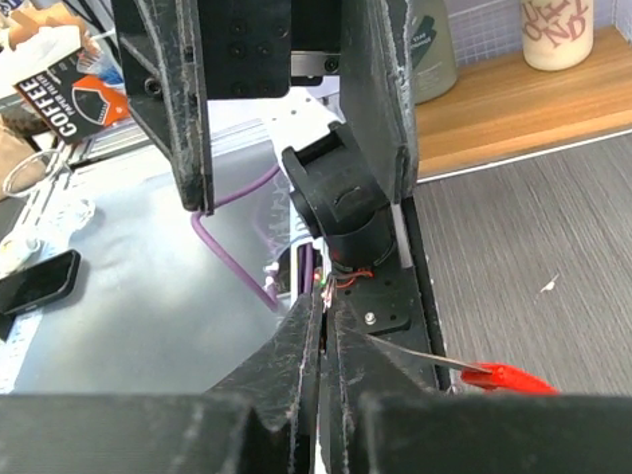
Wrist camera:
quick q: the spot at [464, 447] under 2.6 inches from the cam?
[1] Yes
[2] No
1
The spot at [589, 344] is how far from the camera?
[1] 9 inches
[2] 16 inches
[3] 27 inches
[4] 45 inches
2
checking depth order, the spot at [290, 101] or the spot at [628, 39] nearer the camera?
[1] the spot at [628, 39]
[2] the spot at [290, 101]
2
depth from camera for the spot at [322, 206]
[1] 5 inches
[2] 17 inches
[3] 9 inches
2
The spot at [470, 53] vs the spot at [8, 96]: is the first one farther from the camera?
[1] No
[2] Yes
1
Calculate the distance from the spot at [290, 101] to the spot at [322, 206].
[1] 9 inches
[2] 4 inches
2
